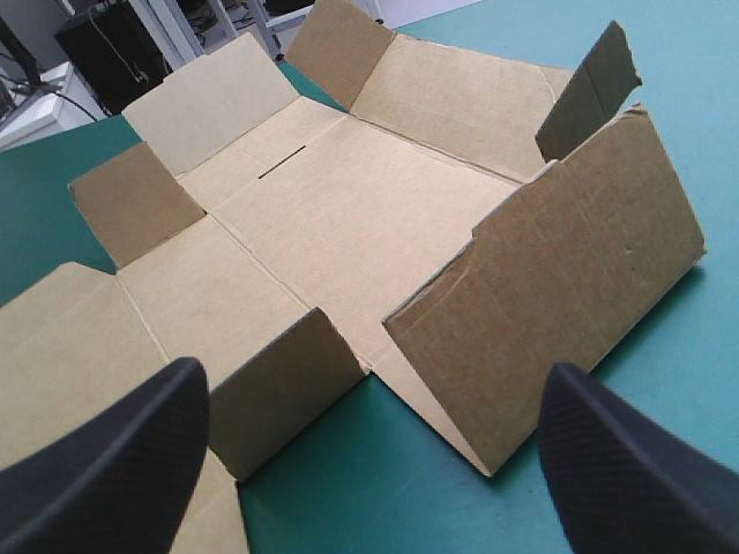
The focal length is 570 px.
- I'd like the distance from the camera to pixel (366,491). I need it in centimetres. Answer in a sentence.
- In camera coordinates, pixel (366,491) has a depth of 30.0 centimeters.
- Could you estimate how much farther pixel (393,376) is from the camera than pixel (588,282) in centimetres? Answer in a sentence.
- Depth-wise, pixel (393,376) exceeds pixel (588,282) by 6.0 centimeters.
- Estimate depth: pixel (524,476). I need it in centimetres. Answer in a sentence.
- The camera sees pixel (524,476) at a depth of 27.7 centimeters.
- How far apart are pixel (540,379) and pixel (366,491) in real space, point to point in centimetres? Answer in a sentence.
- Taking depth into account, pixel (540,379) and pixel (366,491) are 10.8 centimeters apart.
- Work out how far pixel (425,165) is from the camera's viewpoint. I need it in centimetres. Answer in a sentence.
- From the viewpoint of this photo, pixel (425,165) is 48.4 centimeters away.
- is the camera less than 40 centimeters away from pixel (540,379)
Answer yes or no.
- yes
